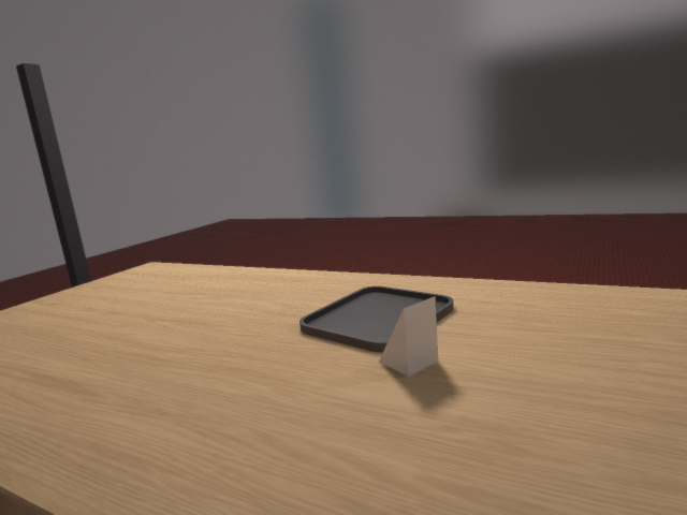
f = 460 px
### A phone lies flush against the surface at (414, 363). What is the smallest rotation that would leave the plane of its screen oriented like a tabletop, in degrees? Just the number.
90

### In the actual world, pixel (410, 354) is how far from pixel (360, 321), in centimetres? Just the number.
16.1

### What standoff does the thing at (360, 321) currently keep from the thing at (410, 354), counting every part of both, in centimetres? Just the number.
0.7

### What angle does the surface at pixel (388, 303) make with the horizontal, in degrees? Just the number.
0

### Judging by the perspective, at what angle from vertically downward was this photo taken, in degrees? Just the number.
76

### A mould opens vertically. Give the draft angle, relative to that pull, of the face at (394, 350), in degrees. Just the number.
0

